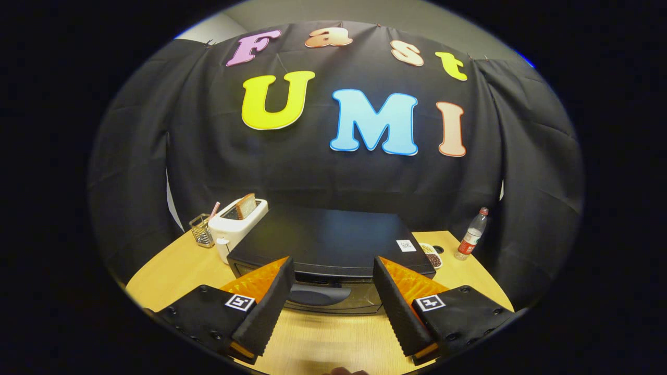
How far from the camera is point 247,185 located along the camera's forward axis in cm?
66.5

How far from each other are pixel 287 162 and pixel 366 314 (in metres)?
0.639

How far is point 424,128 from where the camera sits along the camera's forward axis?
2.075ft

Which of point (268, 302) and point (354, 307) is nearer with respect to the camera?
point (268, 302)

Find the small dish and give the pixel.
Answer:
(432, 255)

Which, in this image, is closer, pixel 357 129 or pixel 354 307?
pixel 354 307

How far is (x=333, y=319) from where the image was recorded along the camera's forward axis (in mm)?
258

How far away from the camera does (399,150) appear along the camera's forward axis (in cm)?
65.8

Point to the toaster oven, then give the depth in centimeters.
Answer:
(328, 245), 28.0 centimeters

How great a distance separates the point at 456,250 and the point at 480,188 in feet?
1.426

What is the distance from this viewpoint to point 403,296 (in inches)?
3.03

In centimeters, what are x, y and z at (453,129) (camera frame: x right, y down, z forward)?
(56.0, -35.8, 63.0)

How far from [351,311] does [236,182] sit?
2.289ft

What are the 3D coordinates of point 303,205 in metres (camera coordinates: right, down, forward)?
(-0.146, 0.053, 0.708)

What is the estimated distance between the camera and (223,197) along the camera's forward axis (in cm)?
67.0

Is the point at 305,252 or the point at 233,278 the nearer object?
the point at 305,252

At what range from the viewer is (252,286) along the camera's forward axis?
8.5 centimetres

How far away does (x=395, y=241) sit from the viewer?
0.971 ft

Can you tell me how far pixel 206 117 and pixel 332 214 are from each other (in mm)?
798
